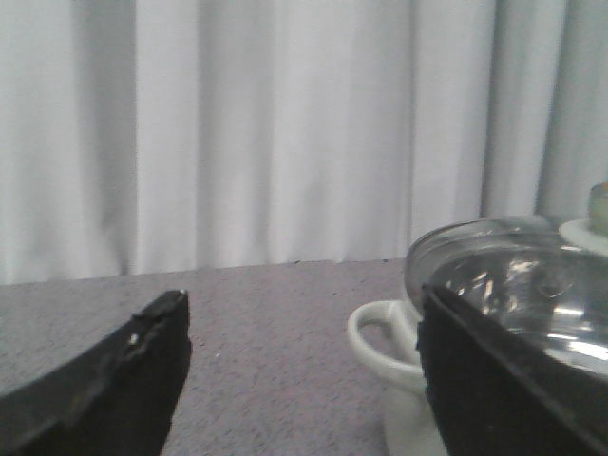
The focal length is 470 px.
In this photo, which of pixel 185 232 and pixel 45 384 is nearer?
pixel 45 384

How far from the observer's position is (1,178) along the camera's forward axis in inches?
22.39

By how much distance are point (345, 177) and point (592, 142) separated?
382mm

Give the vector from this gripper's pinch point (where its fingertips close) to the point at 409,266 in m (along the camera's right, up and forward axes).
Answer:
(0.072, -0.006, 0.204)

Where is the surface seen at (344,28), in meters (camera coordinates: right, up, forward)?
(0.048, 0.218, 0.568)

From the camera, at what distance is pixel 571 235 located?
0.914ft

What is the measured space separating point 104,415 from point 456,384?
0.212 feet

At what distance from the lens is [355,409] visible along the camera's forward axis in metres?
0.38

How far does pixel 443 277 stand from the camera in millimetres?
343

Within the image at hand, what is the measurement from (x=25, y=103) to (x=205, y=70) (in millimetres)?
207

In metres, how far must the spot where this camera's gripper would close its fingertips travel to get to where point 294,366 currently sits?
0.34

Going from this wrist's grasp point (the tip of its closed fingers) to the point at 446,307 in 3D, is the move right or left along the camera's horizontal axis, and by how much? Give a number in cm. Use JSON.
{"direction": "right", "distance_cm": 3.1}

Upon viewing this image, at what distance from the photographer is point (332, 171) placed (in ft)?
2.05

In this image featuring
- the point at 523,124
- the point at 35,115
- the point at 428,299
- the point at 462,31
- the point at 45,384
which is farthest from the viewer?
the point at 523,124

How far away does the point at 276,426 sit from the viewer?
1.188ft

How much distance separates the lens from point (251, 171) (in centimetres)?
62.1

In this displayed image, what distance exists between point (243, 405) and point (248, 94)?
1.215 feet

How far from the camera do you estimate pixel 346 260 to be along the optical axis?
0.67m

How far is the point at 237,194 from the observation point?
627 mm

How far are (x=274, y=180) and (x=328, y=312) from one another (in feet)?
0.65

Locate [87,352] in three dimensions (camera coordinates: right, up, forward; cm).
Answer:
(-3.7, -2.5, 8.1)

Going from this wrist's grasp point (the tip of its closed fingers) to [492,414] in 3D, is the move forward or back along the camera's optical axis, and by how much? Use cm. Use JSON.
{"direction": "back", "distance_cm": 3.7}

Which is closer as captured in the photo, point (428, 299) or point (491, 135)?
point (428, 299)

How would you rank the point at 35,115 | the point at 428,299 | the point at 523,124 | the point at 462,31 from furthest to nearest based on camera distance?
the point at 523,124 → the point at 462,31 → the point at 35,115 → the point at 428,299

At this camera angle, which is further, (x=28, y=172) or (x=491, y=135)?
(x=491, y=135)

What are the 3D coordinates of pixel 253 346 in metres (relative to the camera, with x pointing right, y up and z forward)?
(-0.051, -0.136, 0.467)

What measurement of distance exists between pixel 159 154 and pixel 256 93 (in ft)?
0.47
